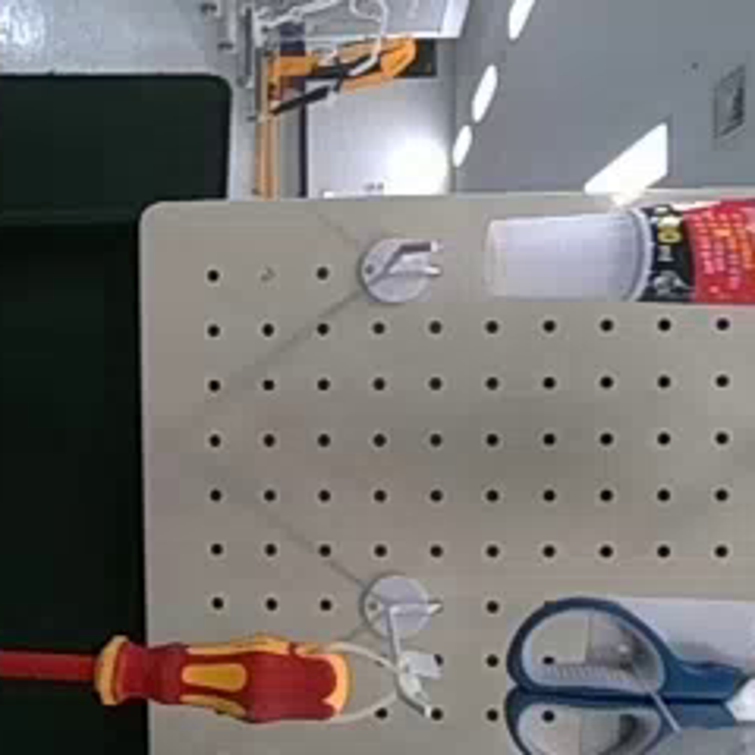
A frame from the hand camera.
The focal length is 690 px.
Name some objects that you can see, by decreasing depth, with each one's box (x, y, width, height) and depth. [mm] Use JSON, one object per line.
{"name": "white pegboard hook", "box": [365, 576, 79, 141], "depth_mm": 355}
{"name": "white pegboard hook", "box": [359, 239, 81, 66], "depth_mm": 354}

